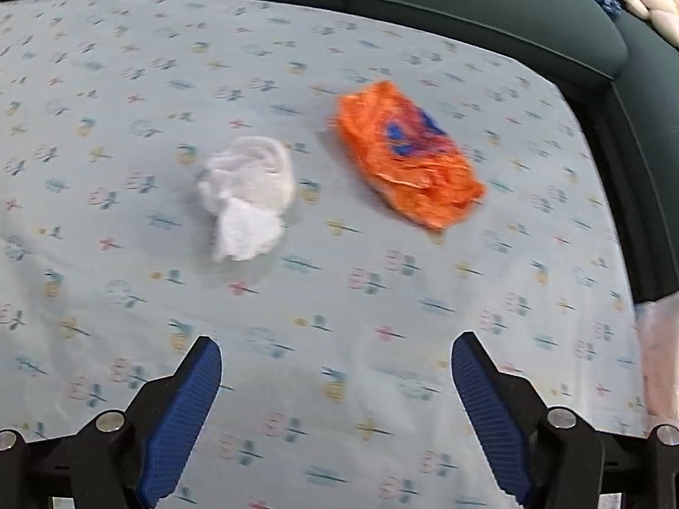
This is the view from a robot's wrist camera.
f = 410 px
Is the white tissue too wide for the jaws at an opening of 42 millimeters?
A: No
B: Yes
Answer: B
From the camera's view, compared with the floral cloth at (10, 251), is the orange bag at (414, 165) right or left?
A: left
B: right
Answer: B
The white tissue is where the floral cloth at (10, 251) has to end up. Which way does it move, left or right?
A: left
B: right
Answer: B
